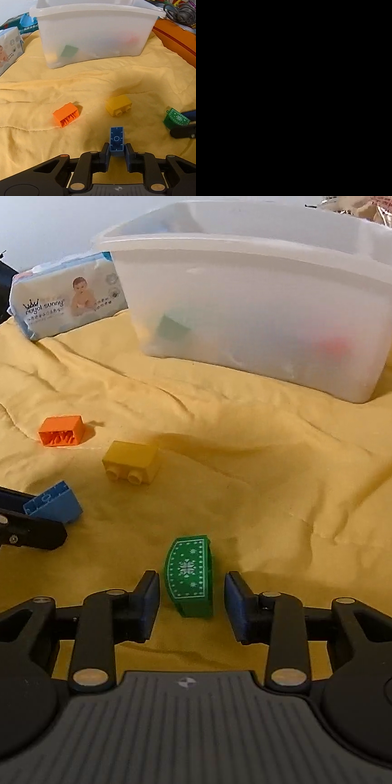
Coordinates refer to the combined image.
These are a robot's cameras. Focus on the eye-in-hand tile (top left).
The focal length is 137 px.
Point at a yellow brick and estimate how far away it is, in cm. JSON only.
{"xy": [118, 105], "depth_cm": 18.7}
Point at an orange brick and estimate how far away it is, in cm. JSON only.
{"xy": [66, 115], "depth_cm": 17.0}
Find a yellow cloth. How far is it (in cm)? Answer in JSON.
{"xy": [26, 99], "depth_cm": 18.7}
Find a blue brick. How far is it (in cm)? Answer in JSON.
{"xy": [117, 139], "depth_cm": 15.4}
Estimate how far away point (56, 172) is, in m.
0.070
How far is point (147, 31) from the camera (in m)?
0.261
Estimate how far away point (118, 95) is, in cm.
21.7
